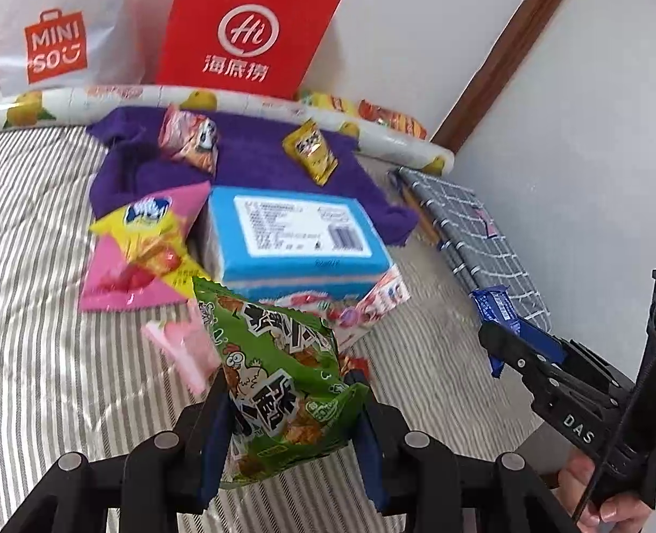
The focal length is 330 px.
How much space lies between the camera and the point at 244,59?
1.330ft

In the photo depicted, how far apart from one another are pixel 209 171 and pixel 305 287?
0.602 feet

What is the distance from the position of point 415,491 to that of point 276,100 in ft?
1.642

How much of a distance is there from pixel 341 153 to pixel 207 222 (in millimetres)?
299

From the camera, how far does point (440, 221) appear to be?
471 mm

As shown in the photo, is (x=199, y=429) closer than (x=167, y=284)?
Yes

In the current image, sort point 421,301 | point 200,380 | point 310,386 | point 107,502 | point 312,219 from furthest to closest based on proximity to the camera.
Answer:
point 421,301
point 312,219
point 200,380
point 310,386
point 107,502

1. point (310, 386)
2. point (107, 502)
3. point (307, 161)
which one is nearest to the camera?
point (107, 502)

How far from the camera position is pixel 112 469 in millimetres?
58

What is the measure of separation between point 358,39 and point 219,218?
0.531m

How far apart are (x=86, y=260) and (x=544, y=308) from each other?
66.8 cm

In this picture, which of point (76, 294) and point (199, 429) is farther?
point (76, 294)

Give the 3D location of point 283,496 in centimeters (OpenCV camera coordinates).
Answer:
(-2.5, 15.2, 18.0)

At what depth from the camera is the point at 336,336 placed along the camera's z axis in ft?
0.897

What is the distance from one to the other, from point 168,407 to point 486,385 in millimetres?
337

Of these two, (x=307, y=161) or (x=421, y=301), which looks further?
(x=307, y=161)

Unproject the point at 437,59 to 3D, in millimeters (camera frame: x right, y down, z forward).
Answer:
(263, -474, 621)

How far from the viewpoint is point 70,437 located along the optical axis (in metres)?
0.137

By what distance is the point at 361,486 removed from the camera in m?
0.207

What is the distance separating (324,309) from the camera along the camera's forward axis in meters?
0.274

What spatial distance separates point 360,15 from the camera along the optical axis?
0.495 metres

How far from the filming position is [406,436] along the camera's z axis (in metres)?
0.075

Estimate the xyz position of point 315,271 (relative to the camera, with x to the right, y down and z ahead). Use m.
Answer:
(-0.010, 0.004, 0.262)
